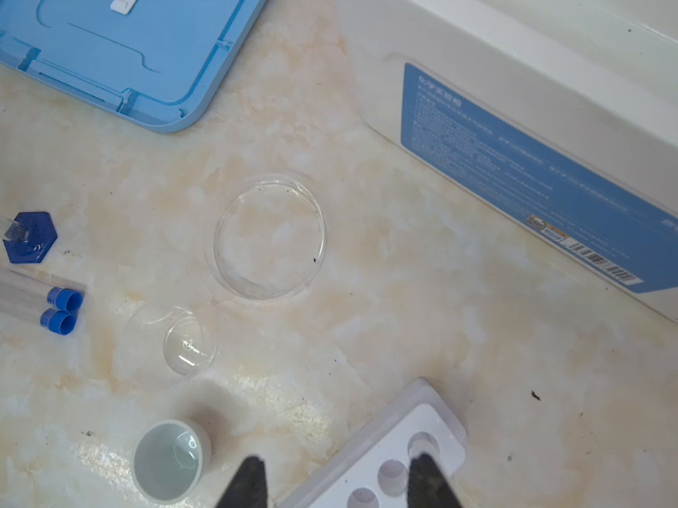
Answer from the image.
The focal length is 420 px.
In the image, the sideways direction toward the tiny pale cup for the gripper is left.
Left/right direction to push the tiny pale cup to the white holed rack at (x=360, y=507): right.
